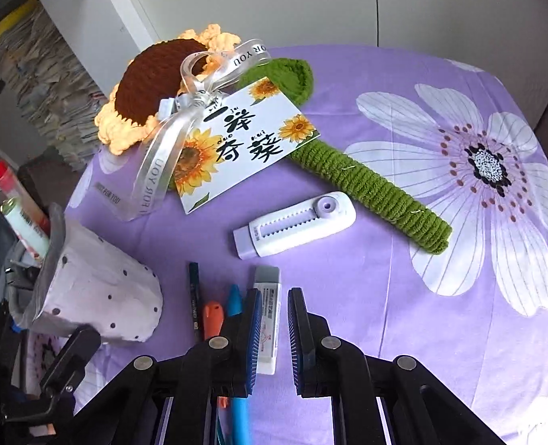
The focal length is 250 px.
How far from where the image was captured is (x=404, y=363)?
0.200ft

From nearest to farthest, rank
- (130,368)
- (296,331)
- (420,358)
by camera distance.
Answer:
(130,368)
(296,331)
(420,358)

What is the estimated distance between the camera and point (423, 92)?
0.677ft

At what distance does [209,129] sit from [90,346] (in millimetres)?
178

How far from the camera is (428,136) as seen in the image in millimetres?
178

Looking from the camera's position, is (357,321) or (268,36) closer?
(357,321)

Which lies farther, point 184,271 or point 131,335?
point 184,271

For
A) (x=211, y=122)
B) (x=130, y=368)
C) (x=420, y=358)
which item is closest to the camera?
(x=130, y=368)

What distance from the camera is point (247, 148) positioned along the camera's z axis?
17.3cm

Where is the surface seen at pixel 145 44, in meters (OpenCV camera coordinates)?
(-0.325, -0.454, 0.443)

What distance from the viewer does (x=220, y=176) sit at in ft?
0.560

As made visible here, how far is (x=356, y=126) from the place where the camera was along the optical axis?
19.8 centimetres

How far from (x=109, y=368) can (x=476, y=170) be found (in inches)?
13.82

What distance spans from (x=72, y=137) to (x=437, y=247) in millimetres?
1488

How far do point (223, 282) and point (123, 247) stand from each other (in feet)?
0.359

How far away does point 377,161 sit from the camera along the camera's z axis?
17.8 centimetres

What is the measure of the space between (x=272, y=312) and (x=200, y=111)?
155mm

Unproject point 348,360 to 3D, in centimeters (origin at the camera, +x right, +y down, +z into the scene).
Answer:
(2.3, 4.3, 6.6)

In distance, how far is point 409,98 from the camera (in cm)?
20.4

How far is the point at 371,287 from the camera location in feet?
0.455

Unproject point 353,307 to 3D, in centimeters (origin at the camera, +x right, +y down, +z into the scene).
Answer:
(4.7, 5.0, 13.6)

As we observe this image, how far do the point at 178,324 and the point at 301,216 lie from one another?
11.2cm

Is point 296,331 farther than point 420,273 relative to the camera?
No
